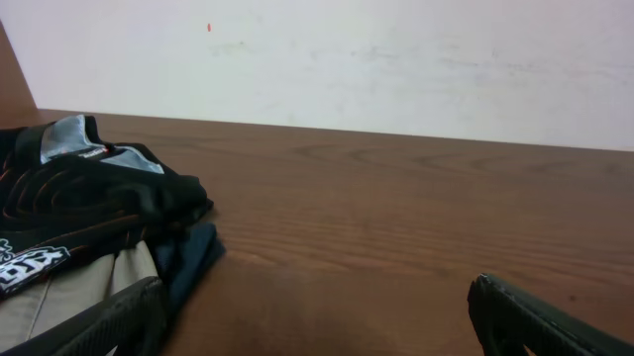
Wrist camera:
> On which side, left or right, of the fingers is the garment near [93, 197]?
Left, no doubt.
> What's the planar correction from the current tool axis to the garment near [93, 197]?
Move 172 mm left and 48 mm down.
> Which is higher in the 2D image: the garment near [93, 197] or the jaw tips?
The garment near [93, 197] is higher in the 2D image.
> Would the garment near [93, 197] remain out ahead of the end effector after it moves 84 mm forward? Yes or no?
yes
